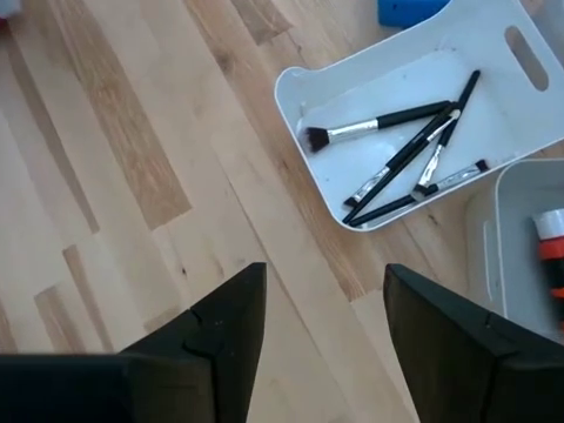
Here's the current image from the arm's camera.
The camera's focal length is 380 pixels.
Please say whether the white tray at (409, 72) appears left or right of the white cap at (555, 222) in the photo.
left
With respect to the picture, does the white cap at (555, 222) head down or up to reach the white tray at (409, 72)?
up
